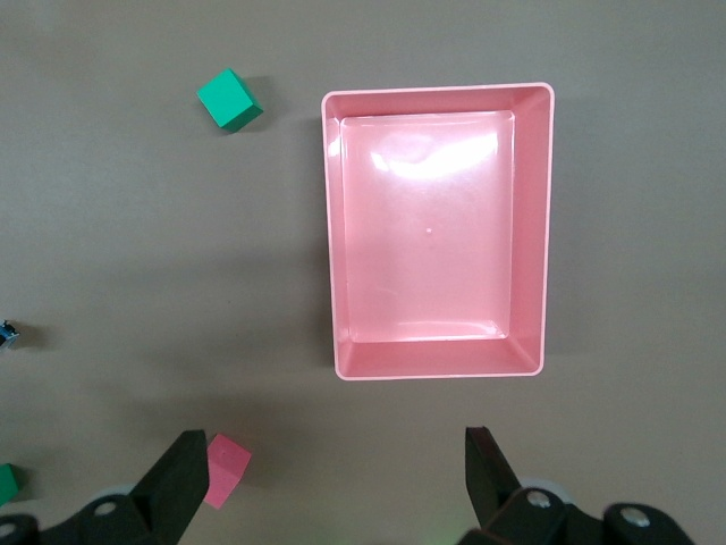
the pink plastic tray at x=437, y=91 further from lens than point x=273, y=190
no
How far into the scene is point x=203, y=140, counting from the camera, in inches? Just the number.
22
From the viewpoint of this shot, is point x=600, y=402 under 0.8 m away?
yes
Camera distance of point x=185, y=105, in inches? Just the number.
22
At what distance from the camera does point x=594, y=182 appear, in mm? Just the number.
555
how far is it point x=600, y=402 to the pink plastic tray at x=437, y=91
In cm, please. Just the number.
48
